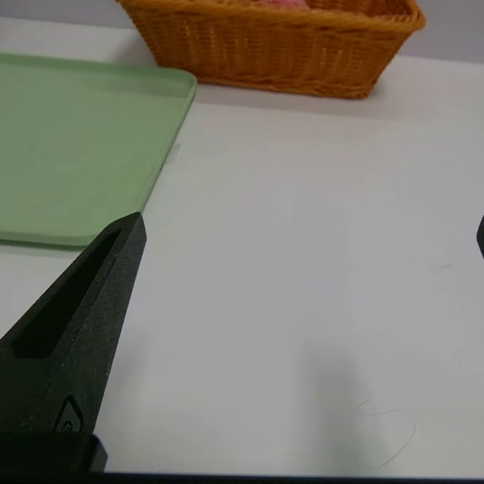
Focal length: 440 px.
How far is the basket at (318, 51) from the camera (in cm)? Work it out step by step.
True size ≈ 24.0 cm
Edges: (150, 49), (398, 49)
Apparent size = 398 − 150 = 248 px
Depth = focal length × true size / apparent size = 440 × 24.0 / 248 = 42.6 cm
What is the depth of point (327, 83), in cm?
44.1
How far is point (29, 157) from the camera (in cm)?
32.6
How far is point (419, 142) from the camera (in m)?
0.398
